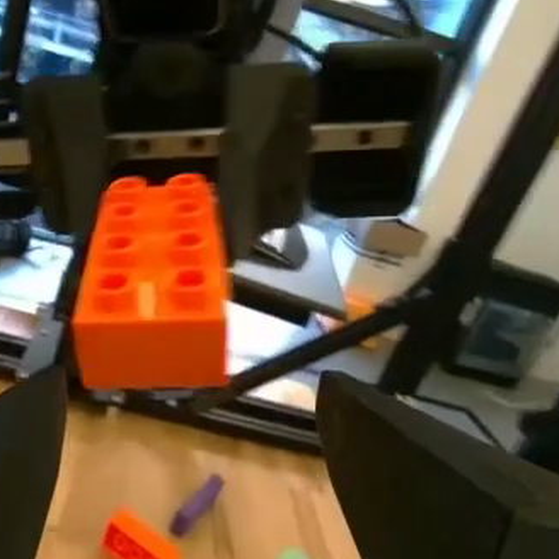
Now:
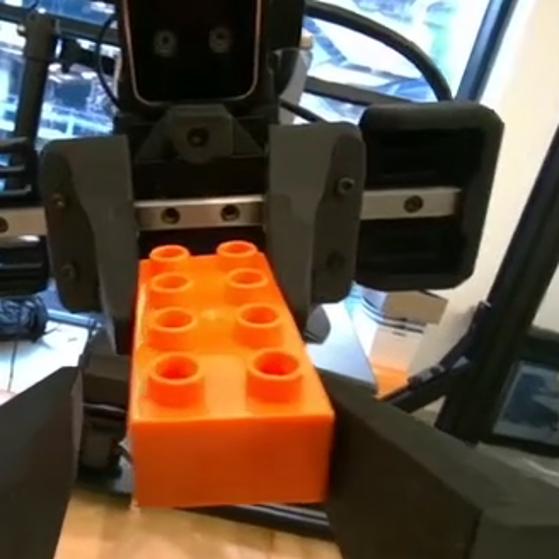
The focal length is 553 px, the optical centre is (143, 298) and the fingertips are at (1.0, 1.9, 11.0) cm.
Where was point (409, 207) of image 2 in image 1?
[362, 140]
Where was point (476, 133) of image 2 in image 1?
[421, 72]
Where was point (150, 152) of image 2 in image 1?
[125, 86]
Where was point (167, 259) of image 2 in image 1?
[125, 190]
